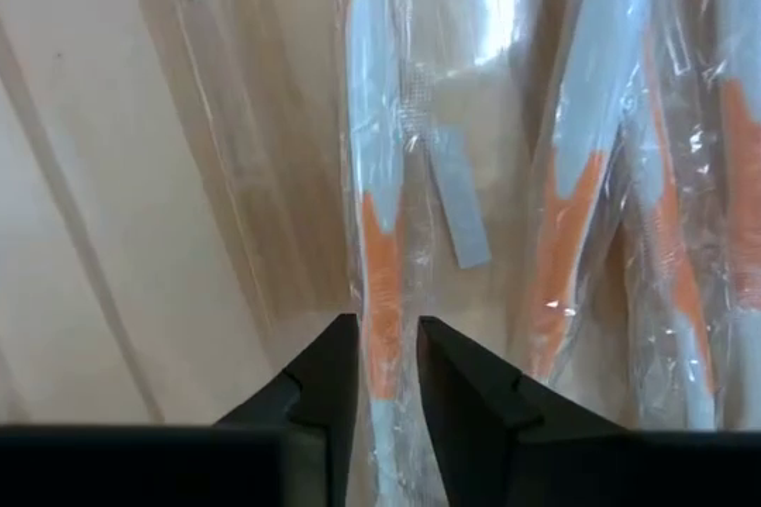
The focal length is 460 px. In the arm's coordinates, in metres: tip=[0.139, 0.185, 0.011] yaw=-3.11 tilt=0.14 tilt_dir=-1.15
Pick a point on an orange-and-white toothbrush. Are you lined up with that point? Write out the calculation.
Orange-and-white toothbrush: at (379, 241)
Where the gripper would land: (387, 311)
Offset right in the picture ~ -0.002 m
Offset up in the picture ~ 0.019 m
Picture right, in the arm's axes = (cos(yaw), sin(yaw)) = (cos(-3.11), sin(-3.11)) = (-1.000, -0.032)
Picture up, in the arm's axes = (-sin(yaw), cos(yaw)) = (0.032, -1.000)
Move = offset right * picture right + offset up * picture up = -0.002 * (-1.000, -0.032) + 0.019 * (0.032, -1.000) = (0.003, -0.019) m
Target = tip + move = (0.139, 0.185) + (0.003, -0.019) = (0.142, 0.166) m
Length of the move = sqrt(0.003**2 + (-0.019)**2) = 0.019 m
Lined up (within 0.02 m)? 0.019 < 0.02, so yes
